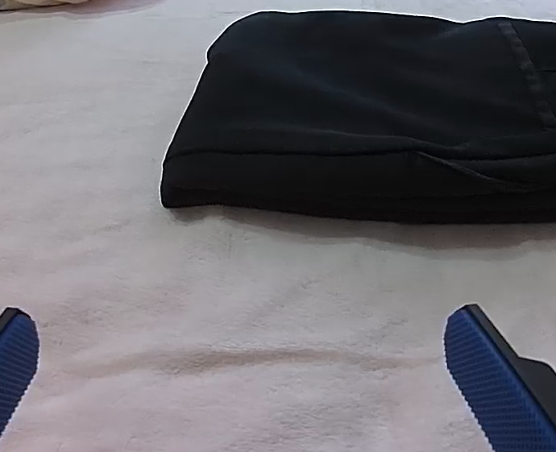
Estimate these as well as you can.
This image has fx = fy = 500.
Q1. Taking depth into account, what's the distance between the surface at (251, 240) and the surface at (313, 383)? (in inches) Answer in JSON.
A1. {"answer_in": 3}

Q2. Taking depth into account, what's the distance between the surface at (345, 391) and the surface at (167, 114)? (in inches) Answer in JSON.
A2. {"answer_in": 9}

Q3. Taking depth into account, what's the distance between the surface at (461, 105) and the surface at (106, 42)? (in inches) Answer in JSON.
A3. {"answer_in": 14}

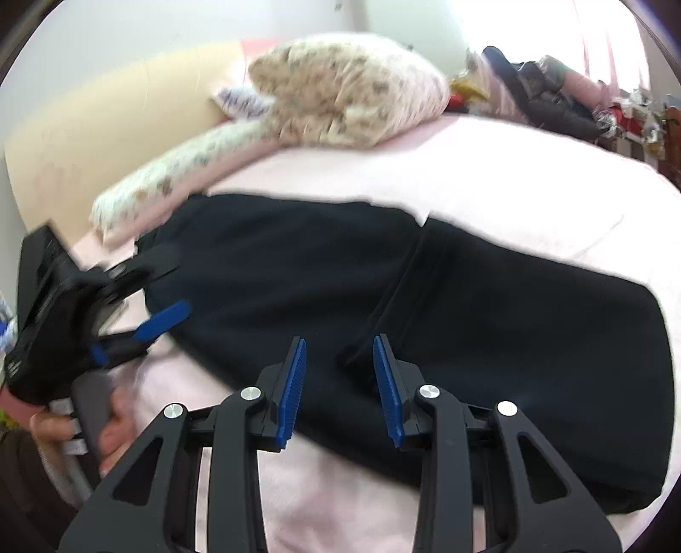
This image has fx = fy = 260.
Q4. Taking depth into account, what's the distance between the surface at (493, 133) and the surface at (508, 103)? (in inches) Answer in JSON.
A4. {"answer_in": 57}

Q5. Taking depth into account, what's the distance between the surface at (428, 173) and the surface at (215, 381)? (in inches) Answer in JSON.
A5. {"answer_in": 18}

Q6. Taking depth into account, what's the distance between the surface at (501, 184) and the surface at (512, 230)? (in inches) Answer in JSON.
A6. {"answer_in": 6}

